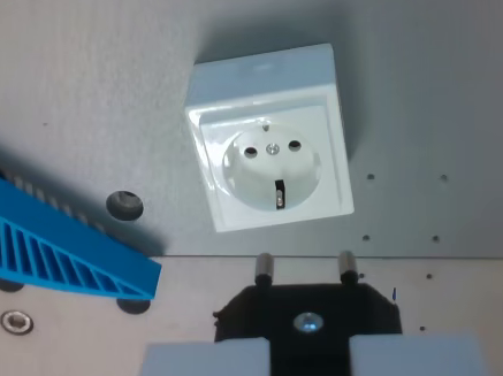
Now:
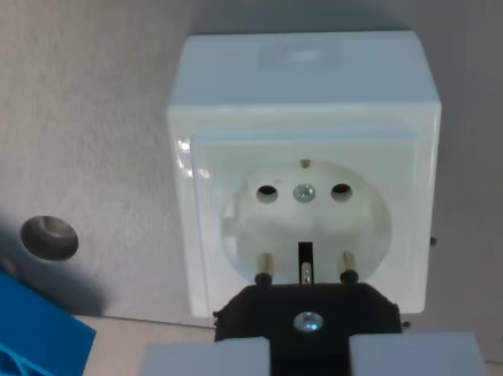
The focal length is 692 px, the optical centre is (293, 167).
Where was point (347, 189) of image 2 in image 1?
[298, 144]
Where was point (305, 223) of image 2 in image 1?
[276, 168]
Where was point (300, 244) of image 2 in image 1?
[276, 181]
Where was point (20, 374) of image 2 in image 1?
[117, 290]
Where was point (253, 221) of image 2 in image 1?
[245, 171]
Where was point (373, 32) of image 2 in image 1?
[304, 48]
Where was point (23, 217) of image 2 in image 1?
[107, 194]
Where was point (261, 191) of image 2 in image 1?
[247, 151]
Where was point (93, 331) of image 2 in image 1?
[160, 265]
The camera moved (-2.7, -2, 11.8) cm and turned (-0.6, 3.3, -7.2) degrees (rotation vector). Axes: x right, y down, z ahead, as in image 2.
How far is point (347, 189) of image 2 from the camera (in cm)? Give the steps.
Same point in image 1: (298, 144)
Lens distortion: small
With the camera's turn undone = (298, 144) rotated by (0.6, -3.3, 7.2) degrees = (262, 135)
Parallax in x = 262 - 347 = -85 px
Pixels from centre = 262 - 293 = -31 px
Depth = (focal length * move right - pixels from centre * move ahead) / parallax = (692 * (-2.7) - (-31) * 11.8) / (-85) = (-1868.4 - (-365.8)) / (-85) = -1502.6 / (-85) = 17.7 cm
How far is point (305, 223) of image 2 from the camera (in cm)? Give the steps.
Same point in image 1: (276, 168)
Lens distortion: small
With the camera's turn undone = (276, 168) rotated by (0.6, -3.3, 7.2) degrees = (237, 156)
Parallax in x = 237 - 305 = -68 px
Pixels from centre = 237 - 293 = -56 px
Depth = (focal length * move right - pixels from centre * move ahead) / parallax = (692 * (-2.7) - (-56) * 11.8) / (-68) = (-1868.4 - (-660.8)) / (-68) = -1207.6 / (-68) = 17.8 cm
